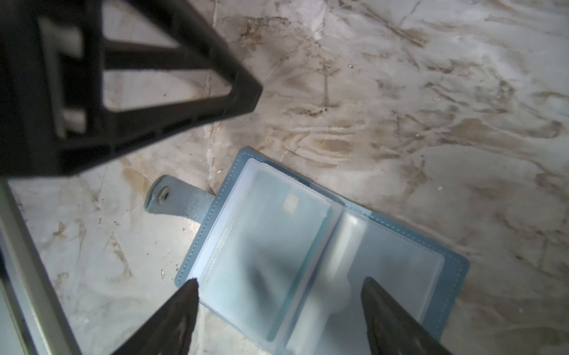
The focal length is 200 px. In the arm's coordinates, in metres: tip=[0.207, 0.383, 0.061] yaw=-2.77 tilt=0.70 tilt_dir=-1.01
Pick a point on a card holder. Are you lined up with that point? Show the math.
Card holder: pixel (307, 245)
Spot straight below the gripper: (286, 272)
Error right in the image ≈ 0.014 m
Error up in the image ≈ 0.015 m
Image right, in the arm's axes = (cos(yaw), sin(yaw)) = (cos(-2.77), sin(-2.77)) = (-0.932, -0.363)
Image up, in the arm's axes = (-sin(yaw), cos(yaw)) = (0.363, -0.932)
Move = error right * image right + error up * image up = 0.014 * (-0.932, -0.363) + 0.015 * (0.363, -0.932) = (-0.008, -0.019) m
New position = tip + move = (0.207, 0.383) + (-0.008, -0.019) = (0.199, 0.364) m
Length of the move = sqrt((-0.008)^2 + (-0.019)^2) = 0.021 m
Lined up (within 0.02 m)? 0.021 >= 0.02, so no
